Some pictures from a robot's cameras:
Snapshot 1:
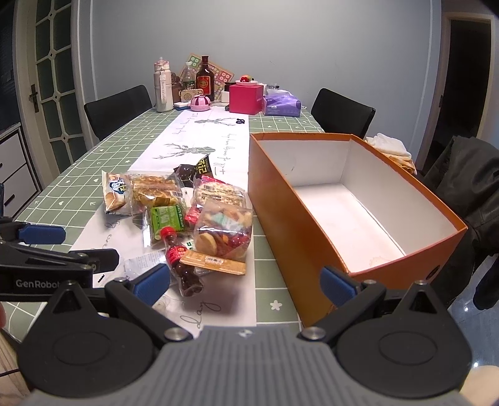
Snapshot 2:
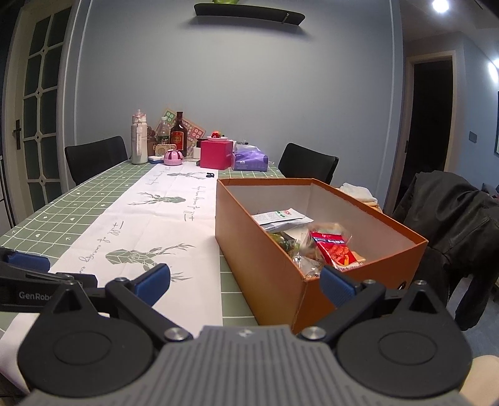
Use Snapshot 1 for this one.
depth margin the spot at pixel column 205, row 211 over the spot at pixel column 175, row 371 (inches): 10.0
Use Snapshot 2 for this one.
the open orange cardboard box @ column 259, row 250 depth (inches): 9.8
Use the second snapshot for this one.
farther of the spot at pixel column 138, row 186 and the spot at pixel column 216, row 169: spot at pixel column 216, row 169
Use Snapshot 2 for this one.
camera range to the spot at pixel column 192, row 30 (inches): 39.0
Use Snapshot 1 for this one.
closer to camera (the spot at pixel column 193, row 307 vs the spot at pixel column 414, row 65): spot at pixel column 193, row 307
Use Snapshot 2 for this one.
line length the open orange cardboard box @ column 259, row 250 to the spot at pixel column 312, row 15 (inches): 57.5
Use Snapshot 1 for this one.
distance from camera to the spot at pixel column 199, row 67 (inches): 40.9
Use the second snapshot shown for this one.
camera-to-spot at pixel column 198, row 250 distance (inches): 15.9
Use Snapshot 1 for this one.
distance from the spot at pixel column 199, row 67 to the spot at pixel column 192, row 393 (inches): 51.1
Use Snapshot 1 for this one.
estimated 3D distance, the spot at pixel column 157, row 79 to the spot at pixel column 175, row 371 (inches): 42.6
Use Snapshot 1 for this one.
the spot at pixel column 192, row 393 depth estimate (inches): 1.4
